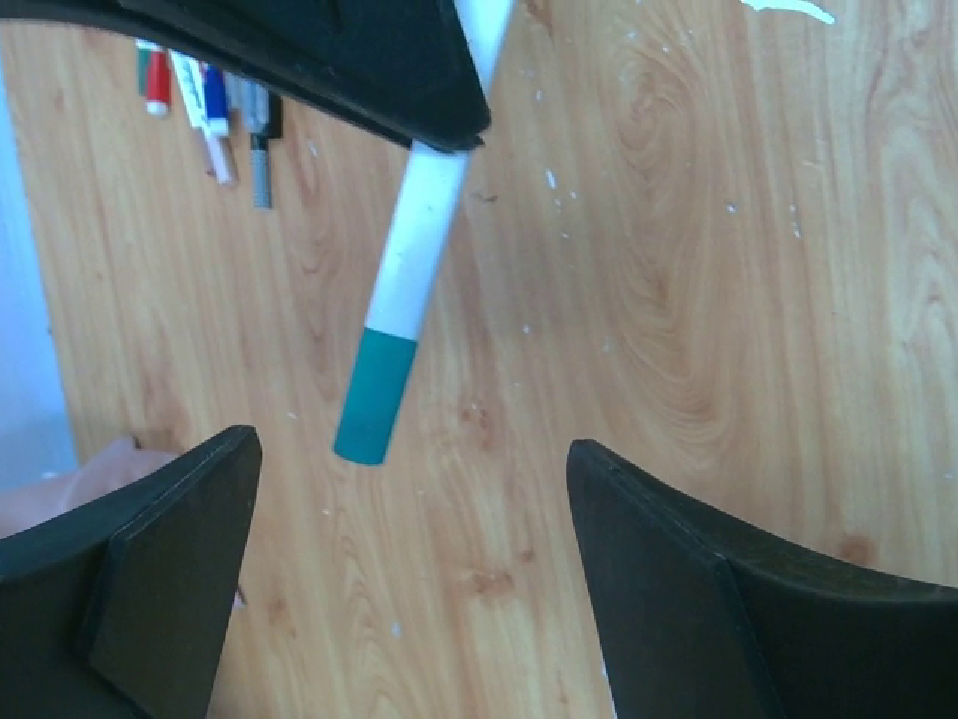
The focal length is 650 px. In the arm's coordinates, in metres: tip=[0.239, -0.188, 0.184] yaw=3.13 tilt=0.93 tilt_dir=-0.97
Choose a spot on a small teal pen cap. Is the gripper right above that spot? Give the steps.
Small teal pen cap: pixel (386, 352)
Where the gripper would land: (410, 446)
Error right in the picture ≈ -0.002 m
Error up in the picture ≈ 0.022 m
Picture right, in the arm's axes = (cos(yaw), sin(yaw)) = (cos(3.13), sin(3.13)) = (-1.000, 0.012)
Picture up, in the arm's axes = (-sin(yaw), cos(yaw)) = (-0.012, -1.000)
Move = error right * picture right + error up * picture up = -0.002 * (-1.000, 0.012) + 0.022 * (-0.012, -1.000) = (0.002, -0.022) m
Goal = tip + move = (0.239, -0.188) + (0.002, -0.022) = (0.241, -0.210) m
Length of the move = sqrt(0.002^2 + (-0.022)^2) = 0.022 m
Lined up (within 0.02 m)? 0.022 >= 0.02, so no
